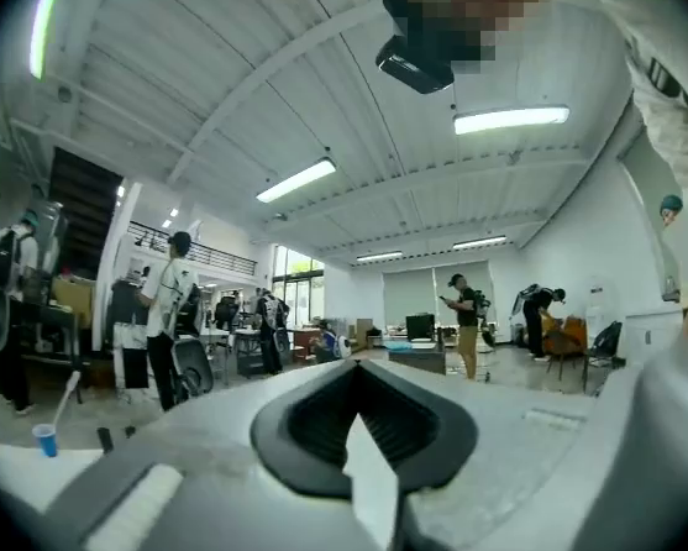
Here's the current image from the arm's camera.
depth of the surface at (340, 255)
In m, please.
4.589 meters
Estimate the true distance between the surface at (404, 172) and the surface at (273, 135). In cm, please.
159.8 centimeters
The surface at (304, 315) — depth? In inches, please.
219.1 inches
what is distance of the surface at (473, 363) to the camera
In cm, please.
220.7 centimeters
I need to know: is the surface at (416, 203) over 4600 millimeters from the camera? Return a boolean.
false
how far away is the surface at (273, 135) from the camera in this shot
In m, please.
1.566 meters
